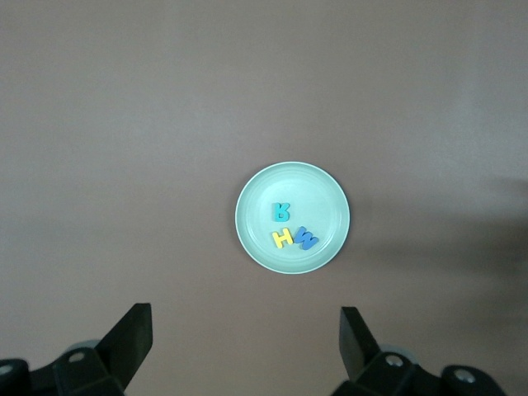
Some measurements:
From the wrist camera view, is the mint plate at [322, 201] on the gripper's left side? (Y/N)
N.
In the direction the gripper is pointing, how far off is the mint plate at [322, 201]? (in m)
About 0.411 metres.
